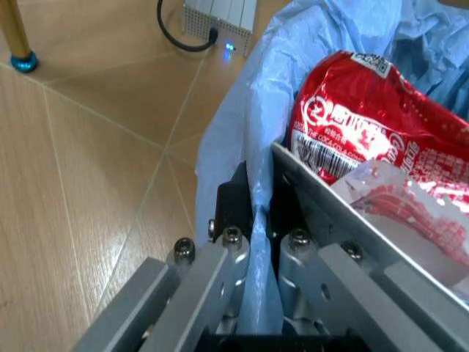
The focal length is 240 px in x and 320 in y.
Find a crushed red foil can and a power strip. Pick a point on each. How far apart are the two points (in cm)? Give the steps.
Crushed red foil can: at (359, 113), depth ≈ 9.1 cm
Power strip: at (231, 16), depth ≈ 43.7 cm
Gap across the image ≈ 21.1 cm
Depth gap = 43.7 - 9.1 = 34.6 cm
Straight-line distance = √(gap across the image² + depth gap²) = √(21.1² + 34.6²) = 40.5 cm
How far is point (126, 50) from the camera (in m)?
0.414
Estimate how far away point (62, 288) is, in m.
0.281
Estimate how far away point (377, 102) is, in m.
0.090
